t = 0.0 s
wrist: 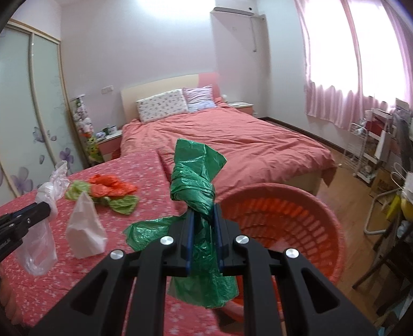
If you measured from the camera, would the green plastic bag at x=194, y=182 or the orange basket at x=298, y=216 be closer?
The nearer one is the green plastic bag.

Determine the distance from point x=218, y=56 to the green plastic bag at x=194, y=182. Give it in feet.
Estimated: 9.5 feet.

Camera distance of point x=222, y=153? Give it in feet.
Around 3.5 feet.

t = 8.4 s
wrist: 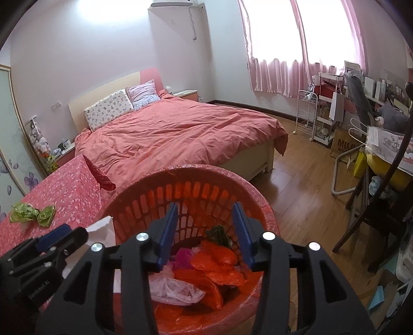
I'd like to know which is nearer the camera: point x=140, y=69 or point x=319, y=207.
Point x=319, y=207 is nearer the lens.

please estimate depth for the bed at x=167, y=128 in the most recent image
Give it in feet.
The bed at x=167, y=128 in the most recent image sits about 3.8 feet away.

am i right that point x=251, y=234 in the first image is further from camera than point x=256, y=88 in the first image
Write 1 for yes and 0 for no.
0

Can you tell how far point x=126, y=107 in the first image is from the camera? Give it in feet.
6.8 feet, roughly.

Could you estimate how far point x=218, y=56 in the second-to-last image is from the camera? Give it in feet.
7.6 feet, roughly.

